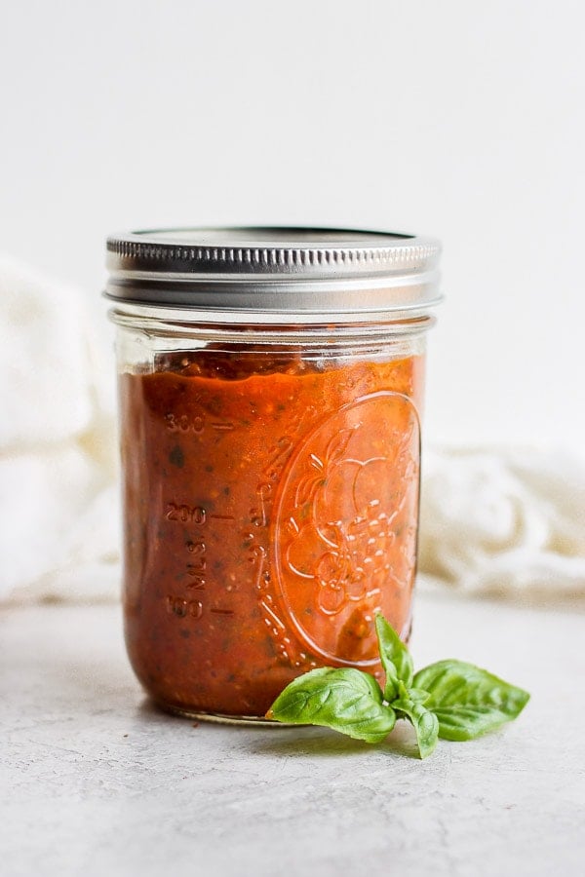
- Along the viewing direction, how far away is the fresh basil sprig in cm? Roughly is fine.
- 49 cm
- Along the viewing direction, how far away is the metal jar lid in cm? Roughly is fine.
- 47 cm
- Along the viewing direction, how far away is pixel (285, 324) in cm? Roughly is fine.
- 47 cm
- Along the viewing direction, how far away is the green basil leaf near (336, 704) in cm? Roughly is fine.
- 47 cm
